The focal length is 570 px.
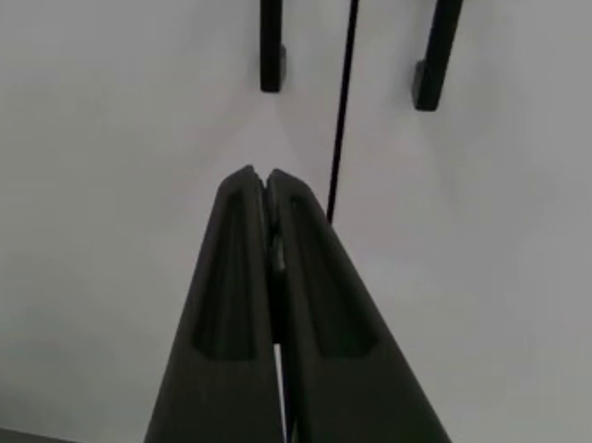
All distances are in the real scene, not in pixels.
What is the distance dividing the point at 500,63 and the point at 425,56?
0.04m

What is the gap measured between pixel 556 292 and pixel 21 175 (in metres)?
0.36

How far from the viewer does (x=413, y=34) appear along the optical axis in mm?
287

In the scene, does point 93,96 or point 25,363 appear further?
point 25,363

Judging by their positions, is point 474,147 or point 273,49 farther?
point 474,147

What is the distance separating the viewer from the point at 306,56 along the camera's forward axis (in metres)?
0.30

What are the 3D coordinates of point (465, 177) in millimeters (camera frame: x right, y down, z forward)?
(95, -25, 340)

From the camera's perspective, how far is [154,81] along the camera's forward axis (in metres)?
0.31

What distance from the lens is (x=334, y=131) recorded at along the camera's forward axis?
1.072 ft

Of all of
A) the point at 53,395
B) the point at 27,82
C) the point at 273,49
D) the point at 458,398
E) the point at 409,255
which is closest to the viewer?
the point at 273,49

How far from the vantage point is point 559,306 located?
0.40 m

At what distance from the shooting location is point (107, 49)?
30.5cm

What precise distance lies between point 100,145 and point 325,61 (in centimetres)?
15.0

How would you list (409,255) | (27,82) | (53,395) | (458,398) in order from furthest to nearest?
(53,395) → (458,398) → (409,255) → (27,82)

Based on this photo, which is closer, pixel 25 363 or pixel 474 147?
pixel 474 147

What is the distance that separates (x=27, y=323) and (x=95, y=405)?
128mm

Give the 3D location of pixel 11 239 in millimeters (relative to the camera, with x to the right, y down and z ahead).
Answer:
(-217, 15, 415)

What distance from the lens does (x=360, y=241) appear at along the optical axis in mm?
380

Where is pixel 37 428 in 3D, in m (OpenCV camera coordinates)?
(-0.286, 0.230, 0.609)

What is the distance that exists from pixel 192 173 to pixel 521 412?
325mm

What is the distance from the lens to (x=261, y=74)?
28.6cm

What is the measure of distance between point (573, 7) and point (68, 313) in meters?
0.41

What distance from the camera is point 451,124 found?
0.32 meters
